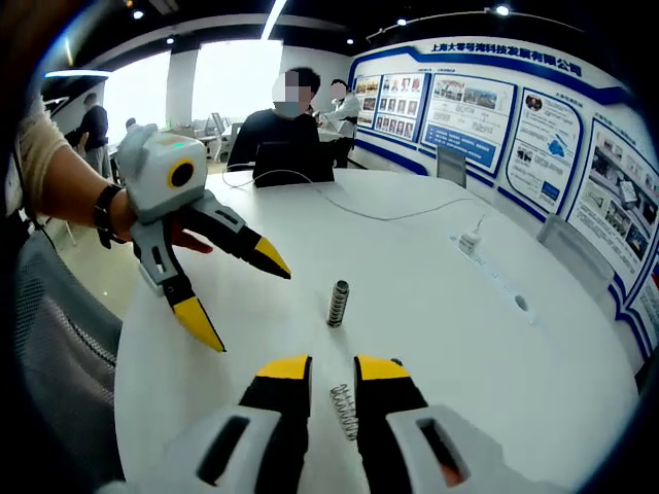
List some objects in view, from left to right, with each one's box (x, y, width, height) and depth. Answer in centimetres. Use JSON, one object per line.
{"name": "black laptop", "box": [252, 142, 83, 45], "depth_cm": 49.8}
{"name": "metal spring", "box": [327, 280, 22, 47], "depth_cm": 18.8}
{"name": "metal spring", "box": [330, 383, 28, 57], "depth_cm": 15.1}
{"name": "gray mesh chair", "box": [437, 146, 29, 42], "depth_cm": 164.2}
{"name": "white power adapter", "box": [458, 215, 27, 40], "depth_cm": 37.0}

